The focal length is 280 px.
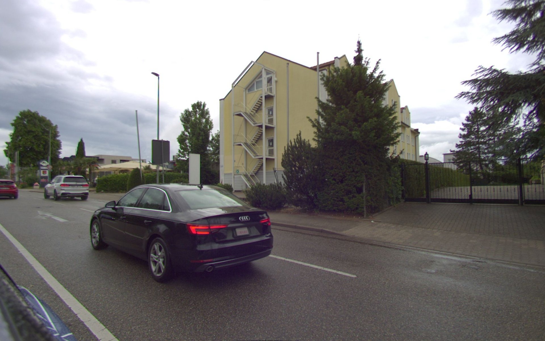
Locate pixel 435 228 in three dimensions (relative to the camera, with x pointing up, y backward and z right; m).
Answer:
(-1.74, -8.68, 5.13)

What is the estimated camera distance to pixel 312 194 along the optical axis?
444 inches

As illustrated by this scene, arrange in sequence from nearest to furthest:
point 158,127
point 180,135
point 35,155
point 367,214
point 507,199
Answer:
point 367,214, point 507,199, point 158,127, point 180,135, point 35,155

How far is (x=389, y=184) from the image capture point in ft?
39.4

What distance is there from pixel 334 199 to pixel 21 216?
1273cm

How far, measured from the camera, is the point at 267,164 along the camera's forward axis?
97.2 ft

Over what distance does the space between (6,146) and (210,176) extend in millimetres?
63754

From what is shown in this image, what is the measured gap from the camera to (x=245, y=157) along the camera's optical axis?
31516 millimetres

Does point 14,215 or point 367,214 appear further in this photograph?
point 14,215

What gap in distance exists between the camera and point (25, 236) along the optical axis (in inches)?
293

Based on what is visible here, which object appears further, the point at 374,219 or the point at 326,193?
the point at 326,193

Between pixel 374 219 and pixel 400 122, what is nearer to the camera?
pixel 374 219

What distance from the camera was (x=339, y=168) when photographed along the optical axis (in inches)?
417

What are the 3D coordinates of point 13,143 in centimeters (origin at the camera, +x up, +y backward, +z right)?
(600, -6780, -6104)

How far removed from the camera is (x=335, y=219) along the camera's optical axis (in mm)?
10500

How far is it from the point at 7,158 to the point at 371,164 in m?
88.4

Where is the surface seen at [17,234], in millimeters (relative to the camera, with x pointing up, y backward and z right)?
(-1715, -7720, -6828)

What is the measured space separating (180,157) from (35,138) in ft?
178

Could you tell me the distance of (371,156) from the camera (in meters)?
10.2

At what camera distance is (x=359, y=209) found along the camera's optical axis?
10.2m

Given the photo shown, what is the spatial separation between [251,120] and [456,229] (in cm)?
2329

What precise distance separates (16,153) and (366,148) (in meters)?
85.5

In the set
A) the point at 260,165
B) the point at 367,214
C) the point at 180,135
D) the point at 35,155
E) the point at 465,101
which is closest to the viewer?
the point at 367,214
